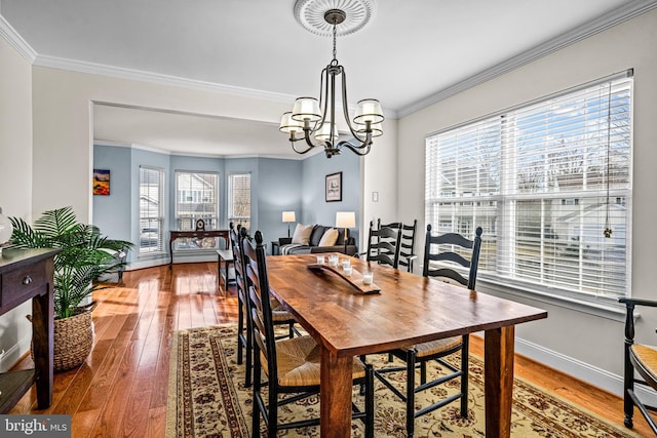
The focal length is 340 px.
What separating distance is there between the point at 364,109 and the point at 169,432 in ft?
6.94

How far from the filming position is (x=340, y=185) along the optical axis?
608 cm

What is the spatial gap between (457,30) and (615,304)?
6.90 feet

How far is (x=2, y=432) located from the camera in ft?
5.10

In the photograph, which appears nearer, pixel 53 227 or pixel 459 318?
pixel 459 318

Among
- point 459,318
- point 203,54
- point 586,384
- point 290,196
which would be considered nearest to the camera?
point 459,318

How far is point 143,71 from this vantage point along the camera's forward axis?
3117 millimetres

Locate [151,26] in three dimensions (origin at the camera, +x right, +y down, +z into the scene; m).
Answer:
(-1.22, -1.33, 2.35)

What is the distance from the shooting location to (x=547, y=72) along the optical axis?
2594 millimetres

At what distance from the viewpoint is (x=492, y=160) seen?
309 cm

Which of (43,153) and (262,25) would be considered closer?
(262,25)

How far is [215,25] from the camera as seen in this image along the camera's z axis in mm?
2338

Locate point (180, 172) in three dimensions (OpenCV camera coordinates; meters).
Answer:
(-3.27, -1.02, 7.52)

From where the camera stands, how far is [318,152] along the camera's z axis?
23.1 feet

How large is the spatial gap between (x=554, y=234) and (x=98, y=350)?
3693 mm

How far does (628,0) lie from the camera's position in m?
2.04

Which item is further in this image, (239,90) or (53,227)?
(239,90)

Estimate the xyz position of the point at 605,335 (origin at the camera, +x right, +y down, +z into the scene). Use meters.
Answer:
(1.82, 0.77, 2.25)

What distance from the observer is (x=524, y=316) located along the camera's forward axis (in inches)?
54.3

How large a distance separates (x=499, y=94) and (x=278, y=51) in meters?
1.92

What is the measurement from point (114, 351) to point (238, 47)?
8.55 ft

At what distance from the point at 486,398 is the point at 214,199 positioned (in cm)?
729

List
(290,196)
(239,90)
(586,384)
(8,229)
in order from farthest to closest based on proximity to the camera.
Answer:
(290,196) → (239,90) → (586,384) → (8,229)
